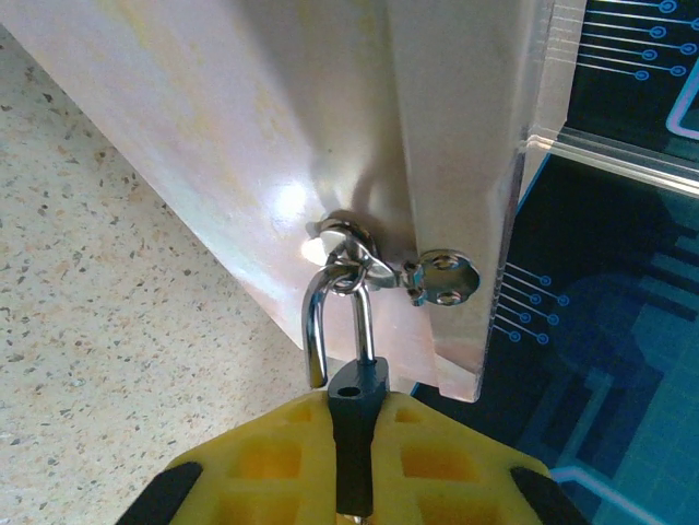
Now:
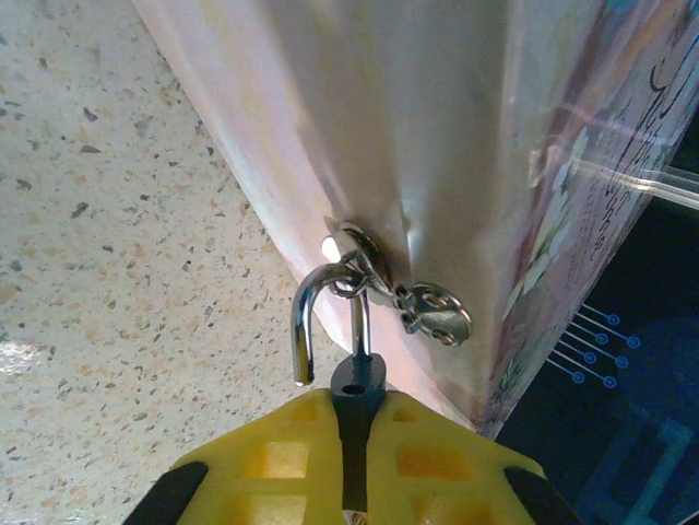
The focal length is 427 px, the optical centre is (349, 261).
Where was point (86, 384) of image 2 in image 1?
out of view
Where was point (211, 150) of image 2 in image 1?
[46, 96]
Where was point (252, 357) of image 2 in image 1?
[137, 304]
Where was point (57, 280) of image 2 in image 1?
out of view
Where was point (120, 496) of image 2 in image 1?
[4, 438]
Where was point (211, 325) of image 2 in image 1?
[81, 270]
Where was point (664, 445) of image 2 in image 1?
[590, 392]
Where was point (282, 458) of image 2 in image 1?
moved
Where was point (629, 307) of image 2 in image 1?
[559, 268]
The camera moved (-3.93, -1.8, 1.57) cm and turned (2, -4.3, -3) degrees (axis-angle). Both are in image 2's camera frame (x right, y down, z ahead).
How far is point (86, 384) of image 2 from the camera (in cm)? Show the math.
Same point in image 1: out of view, so can't triangulate
Estimated depth ≈ 12.0 cm
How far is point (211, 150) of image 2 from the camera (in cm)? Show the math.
Same point in image 1: (46, 96)
Lens distortion: small
Without the rotation = (46, 96) rotated by (-2, 4.3, 3) degrees = (103, 106)
Disparity in x = 103 - 211 = -108 px
Pixels from centre = 103 - 349 = -246 px
Depth = (focal length · move right - pixels from centre · move ahead) / disparity = (427 · (-3.93) - (-246) · 1.57) / (-108) = (-1678.11 - (-386.22)) / (-108) = -1291.89 / (-108) = 12.0 cm
